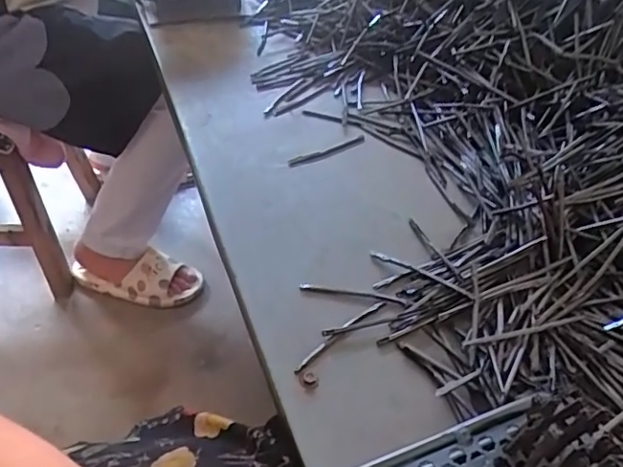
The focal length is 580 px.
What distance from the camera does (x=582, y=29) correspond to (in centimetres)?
69.2

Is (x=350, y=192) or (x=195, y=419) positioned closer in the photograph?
(x=195, y=419)

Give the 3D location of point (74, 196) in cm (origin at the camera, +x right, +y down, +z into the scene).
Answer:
(-48.5, -7.5, 119.3)

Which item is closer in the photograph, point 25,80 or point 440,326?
point 440,326

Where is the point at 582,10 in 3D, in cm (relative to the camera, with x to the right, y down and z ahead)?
(32.3, -26.7, 69.7)

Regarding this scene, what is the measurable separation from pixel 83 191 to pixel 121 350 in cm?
37.5

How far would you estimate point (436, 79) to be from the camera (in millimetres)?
705

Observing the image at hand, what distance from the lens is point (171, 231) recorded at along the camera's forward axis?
1262mm

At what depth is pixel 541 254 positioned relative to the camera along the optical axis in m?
0.485

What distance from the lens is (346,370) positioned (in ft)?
1.362

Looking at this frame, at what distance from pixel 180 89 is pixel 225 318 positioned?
21.57 inches

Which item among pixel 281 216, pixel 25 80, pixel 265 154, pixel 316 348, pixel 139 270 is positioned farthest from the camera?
pixel 139 270

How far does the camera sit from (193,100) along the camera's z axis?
2.108 ft

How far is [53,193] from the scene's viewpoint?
1.177 m

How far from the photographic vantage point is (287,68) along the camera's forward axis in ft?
2.418

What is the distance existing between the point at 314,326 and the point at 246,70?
410 millimetres

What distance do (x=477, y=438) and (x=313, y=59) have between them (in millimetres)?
571

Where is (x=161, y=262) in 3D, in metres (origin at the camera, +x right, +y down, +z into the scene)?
(-0.277, 0.054, 1.076)

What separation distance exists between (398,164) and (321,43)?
0.283m

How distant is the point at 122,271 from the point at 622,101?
2.684 feet

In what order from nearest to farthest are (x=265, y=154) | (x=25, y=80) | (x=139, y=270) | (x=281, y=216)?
(x=281, y=216) → (x=265, y=154) → (x=25, y=80) → (x=139, y=270)

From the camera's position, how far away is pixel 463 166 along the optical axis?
60.3 centimetres
